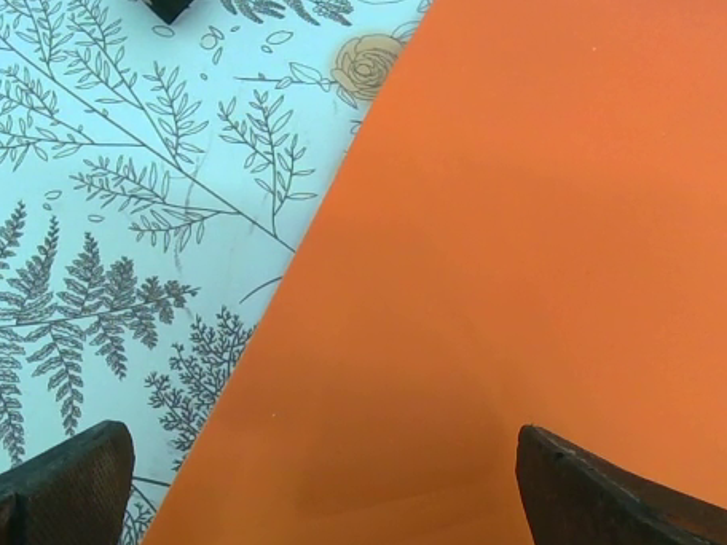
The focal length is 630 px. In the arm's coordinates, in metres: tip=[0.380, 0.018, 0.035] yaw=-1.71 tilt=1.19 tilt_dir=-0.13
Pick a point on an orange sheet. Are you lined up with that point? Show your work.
Orange sheet: pixel (571, 233)
Spot straight below the gripper: (323, 452)
Gap right in the image: about 0.073 m
Gap up in the image: about 0.064 m
Image right, in the arm's axes = (cos(yaw), sin(yaw)) = (cos(-1.71), sin(-1.71)) = (-0.139, -0.990)
Image up, in the arm's axes = (-sin(yaw), cos(yaw)) = (0.990, -0.139)
Move = gap right * image right + gap up * image up = 0.073 * (-0.139, -0.990) + 0.064 * (0.990, -0.139) = (0.053, -0.081) m
Target = tip + move = (0.380, 0.018) + (0.053, -0.081) = (0.433, -0.063) m
Length of the move = sqrt(0.053^2 + (-0.081)^2) = 0.097 m
Lined up (within 0.02 m)? 0.097 >= 0.02, so no
